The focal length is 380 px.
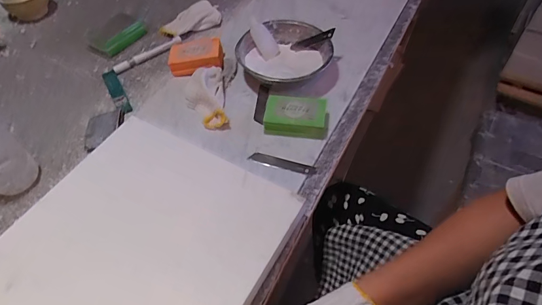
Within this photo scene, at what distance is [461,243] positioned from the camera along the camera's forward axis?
1.239 feet

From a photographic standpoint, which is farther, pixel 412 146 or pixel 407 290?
pixel 412 146

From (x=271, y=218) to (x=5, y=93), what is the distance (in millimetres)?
545

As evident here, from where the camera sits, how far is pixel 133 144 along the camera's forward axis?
53.8cm

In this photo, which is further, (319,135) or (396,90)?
(396,90)

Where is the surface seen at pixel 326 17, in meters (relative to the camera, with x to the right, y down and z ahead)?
(0.123, -0.300, 0.834)

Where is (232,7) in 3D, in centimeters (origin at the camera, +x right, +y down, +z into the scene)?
(-8.5, -31.5, 81.6)

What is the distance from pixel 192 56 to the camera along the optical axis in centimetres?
66.7

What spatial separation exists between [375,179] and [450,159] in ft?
1.31

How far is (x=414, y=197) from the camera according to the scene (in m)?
1.96

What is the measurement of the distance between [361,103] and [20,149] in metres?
0.53

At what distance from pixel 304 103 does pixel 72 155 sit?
1.226 ft

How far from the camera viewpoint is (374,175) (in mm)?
1866

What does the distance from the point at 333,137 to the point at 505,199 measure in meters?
0.27

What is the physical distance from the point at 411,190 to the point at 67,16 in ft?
5.58

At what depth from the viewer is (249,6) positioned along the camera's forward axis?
0.89 meters

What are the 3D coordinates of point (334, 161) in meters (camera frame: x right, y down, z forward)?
(0.098, 0.014, 0.578)

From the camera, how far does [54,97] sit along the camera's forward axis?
2.175 ft

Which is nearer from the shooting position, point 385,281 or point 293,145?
point 385,281

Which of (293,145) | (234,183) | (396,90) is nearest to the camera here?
(234,183)

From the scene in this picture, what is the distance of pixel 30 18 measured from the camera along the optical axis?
2.627ft

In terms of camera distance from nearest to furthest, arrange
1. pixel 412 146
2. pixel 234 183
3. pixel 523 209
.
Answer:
pixel 523 209, pixel 234 183, pixel 412 146

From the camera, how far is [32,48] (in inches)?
29.90
